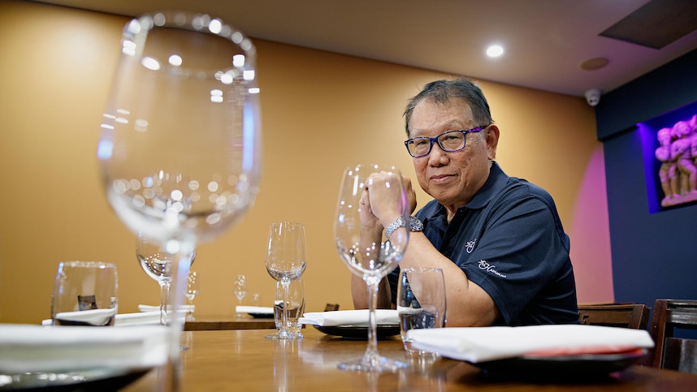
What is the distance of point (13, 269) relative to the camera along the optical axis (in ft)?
10.2

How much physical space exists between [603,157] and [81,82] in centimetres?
492

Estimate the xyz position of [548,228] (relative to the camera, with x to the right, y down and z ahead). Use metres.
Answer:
(0.49, 0.08, 1.17)

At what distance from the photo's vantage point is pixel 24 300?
3.11 metres

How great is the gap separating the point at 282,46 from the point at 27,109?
1.95 metres

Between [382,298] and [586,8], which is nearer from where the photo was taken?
[382,298]

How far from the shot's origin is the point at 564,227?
4719 millimetres

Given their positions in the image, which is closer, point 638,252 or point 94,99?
point 94,99

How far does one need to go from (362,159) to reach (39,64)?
8.20 ft

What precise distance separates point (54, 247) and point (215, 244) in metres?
1.05

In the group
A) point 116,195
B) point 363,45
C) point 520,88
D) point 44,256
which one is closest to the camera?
point 116,195

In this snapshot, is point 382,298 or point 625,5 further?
point 625,5

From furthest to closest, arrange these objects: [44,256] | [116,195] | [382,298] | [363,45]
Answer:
[363,45] > [44,256] > [382,298] > [116,195]

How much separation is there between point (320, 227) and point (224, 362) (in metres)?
3.27

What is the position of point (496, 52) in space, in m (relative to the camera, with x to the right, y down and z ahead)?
(1.29, -1.25, 4.17)

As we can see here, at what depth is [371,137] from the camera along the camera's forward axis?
4.23 m

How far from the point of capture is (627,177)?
4714 mm

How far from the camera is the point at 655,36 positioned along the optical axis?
12.7 ft

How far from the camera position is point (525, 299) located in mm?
1035

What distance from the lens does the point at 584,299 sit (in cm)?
464

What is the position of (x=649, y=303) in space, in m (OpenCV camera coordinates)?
(2.66, 0.96, 4.23)

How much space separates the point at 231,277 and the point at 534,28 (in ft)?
10.0

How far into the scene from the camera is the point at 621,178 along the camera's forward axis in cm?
478
